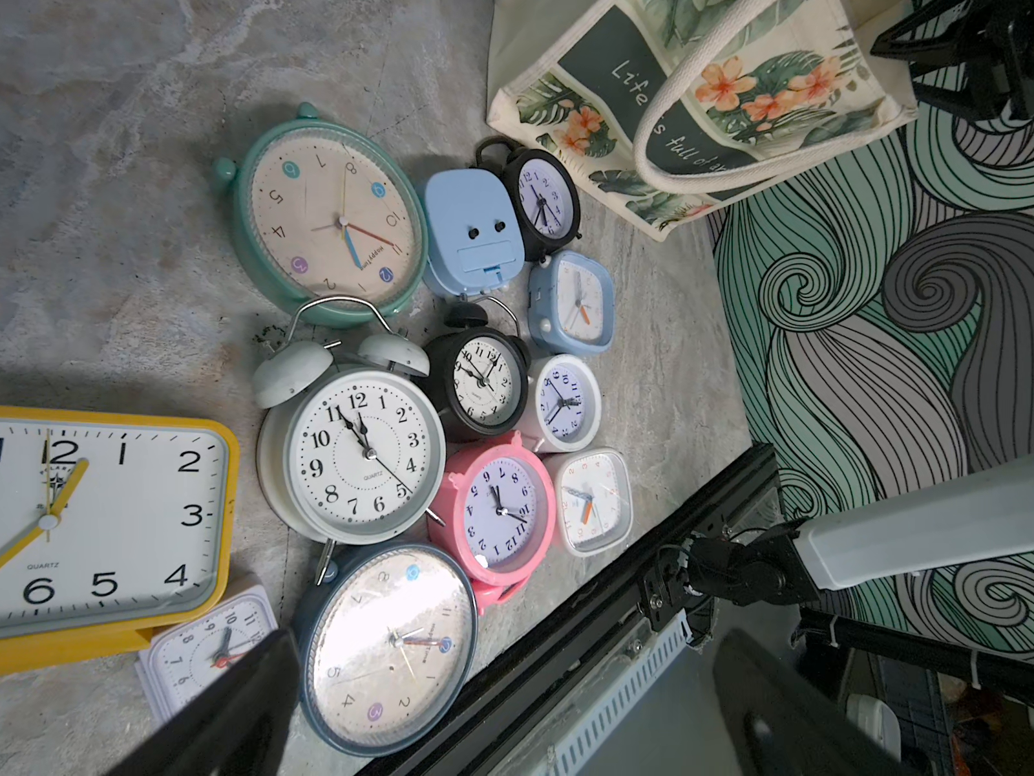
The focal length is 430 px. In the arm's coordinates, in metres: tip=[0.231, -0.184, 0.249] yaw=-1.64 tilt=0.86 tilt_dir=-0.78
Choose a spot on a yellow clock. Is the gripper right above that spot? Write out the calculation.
Yellow clock: pixel (64, 515)
Going straight down, the gripper lands at: (292, 527)
Error right in the image ≈ -0.102 m
Error up in the image ≈ 0.015 m
Image right, in the arm's axes = (cos(yaw), sin(yaw)) = (cos(-1.64), sin(-1.64)) = (-0.069, -0.998)
Image up, in the arm's axes = (-sin(yaw), cos(yaw)) = (0.998, -0.069)
Move = error right × image right + error up × image up = -0.102 × (-0.069, -0.998) + 0.015 × (0.998, -0.069) = (0.022, 0.101) m
Target = tip + move = (0.231, -0.184) + (0.022, 0.101) = (0.253, -0.083) m
Distance to move = √(0.022² + 0.101²) = 0.103 m
Lined up (within 0.02 m)? 0.103 ≥ 0.02, so no
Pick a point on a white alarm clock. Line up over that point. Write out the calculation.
White alarm clock: pixel (560, 421)
Going straight down, the gripper lands at: (292, 527)
Error right in the image ≈ 0.227 m
Error up in the image ≈ 0.073 m
Image right, in the arm's axes = (cos(yaw), sin(yaw)) = (cos(-1.64), sin(-1.64)) = (-0.069, -0.998)
Image up, in the arm's axes = (-sin(yaw), cos(yaw)) = (0.998, -0.069)
Move = error right × image right + error up × image up = 0.227 × (-0.069, -0.998) + 0.073 × (0.998, -0.069) = (0.057, -0.232) m
Target = tip + move = (0.231, -0.184) + (0.057, -0.232) = (0.288, -0.416) m
Distance to move = √(0.057² + (-0.232)²) = 0.239 m
Lined up already (within 0.02 m)? 0.239 ≥ 0.02, so no
